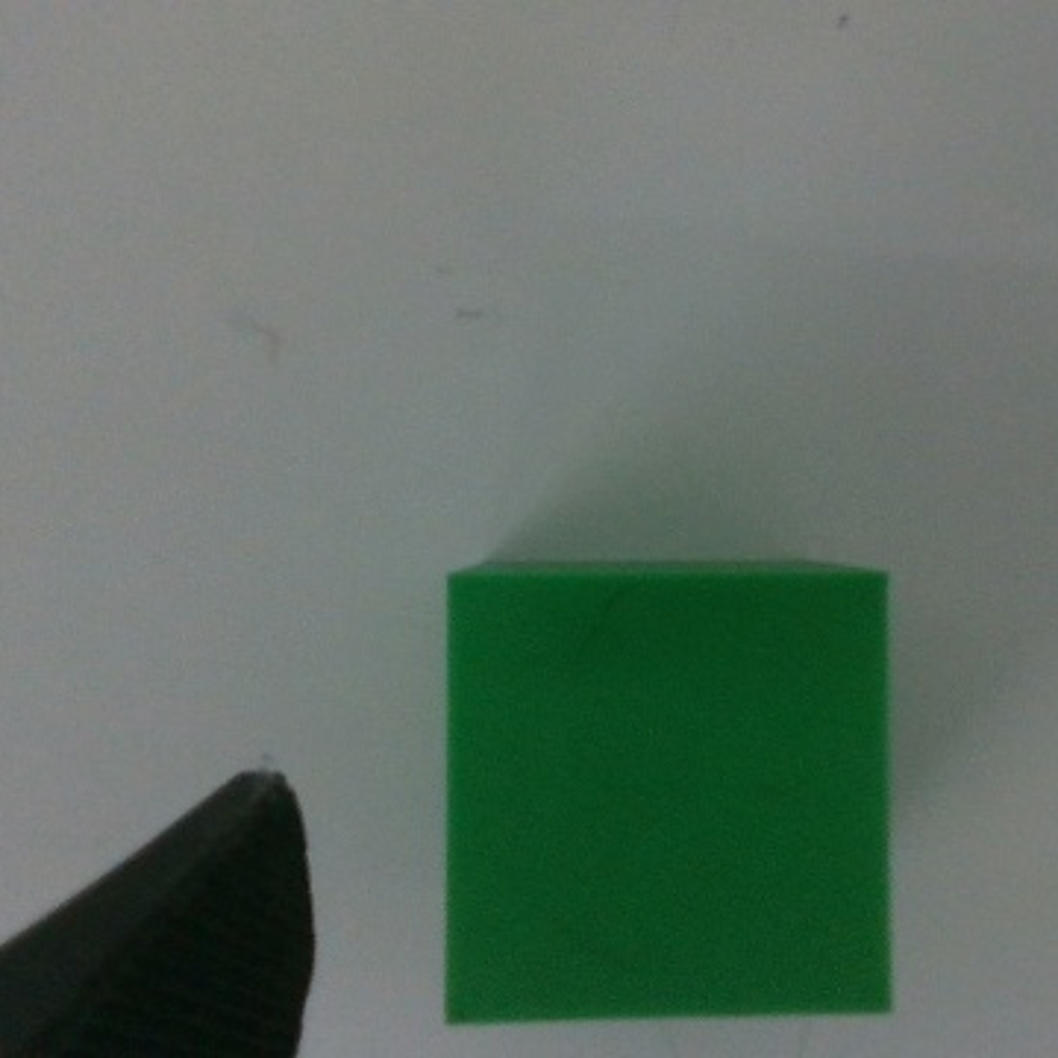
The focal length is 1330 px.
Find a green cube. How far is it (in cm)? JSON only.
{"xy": [671, 792], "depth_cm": 14.5}
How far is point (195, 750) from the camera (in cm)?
18.9
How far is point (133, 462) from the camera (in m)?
0.19
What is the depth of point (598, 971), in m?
0.14
